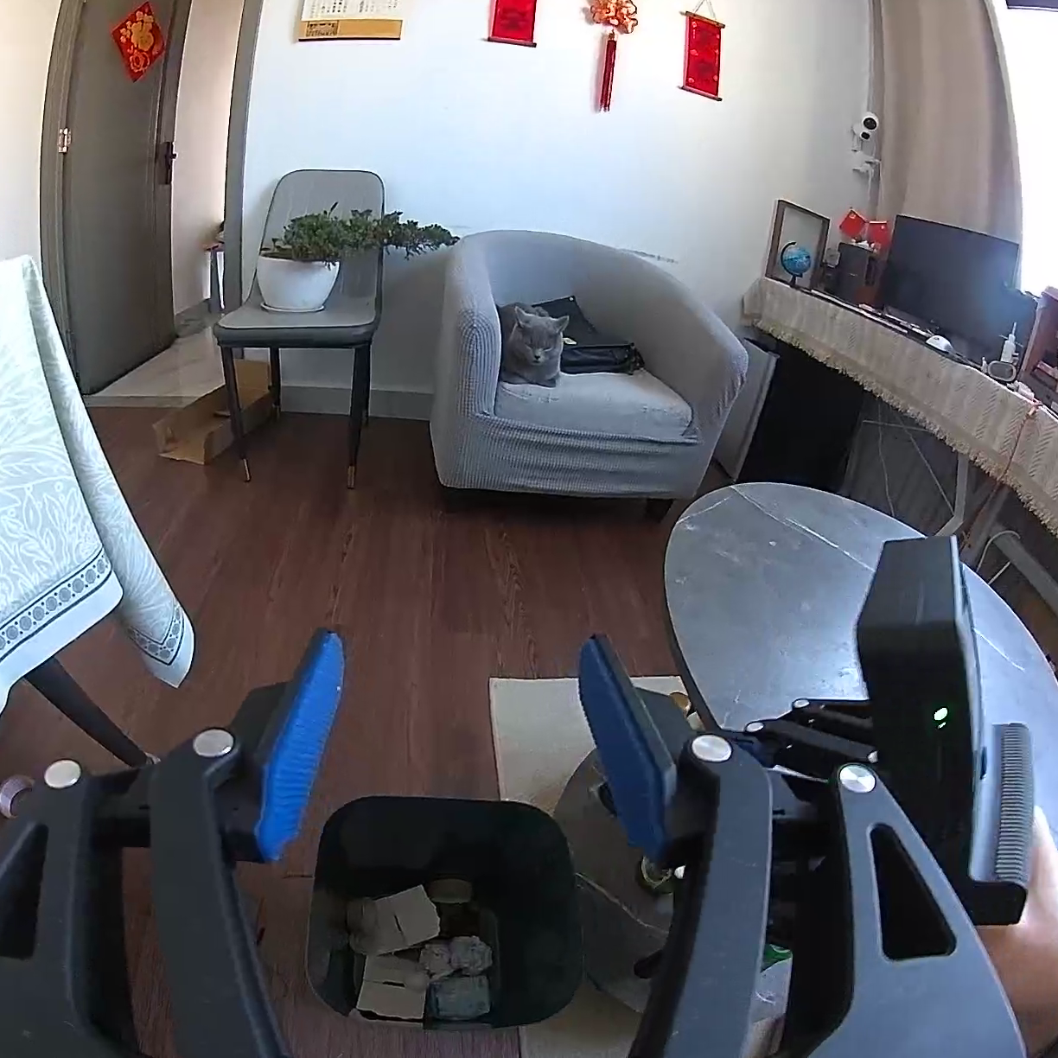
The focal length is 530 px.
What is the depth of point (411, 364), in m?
1.70
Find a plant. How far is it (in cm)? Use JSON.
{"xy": [318, 236], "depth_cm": 110.3}
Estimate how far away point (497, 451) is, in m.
1.18
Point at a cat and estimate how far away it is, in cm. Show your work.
Pixel: (532, 350)
Endpoints: (501, 342), (563, 348)
Apparent size = sqrt((563 - 501)^2 + (348 - 342)^2) = 62 px
Physical size ≈ 12.9 cm
Depth = focal length * physical size / apparent size = 530 * 12.9 / 62 = 110.3 cm
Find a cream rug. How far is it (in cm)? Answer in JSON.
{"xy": [532, 730], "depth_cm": 81.8}
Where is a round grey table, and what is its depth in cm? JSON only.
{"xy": [791, 575], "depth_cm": 36.9}
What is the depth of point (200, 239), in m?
2.44
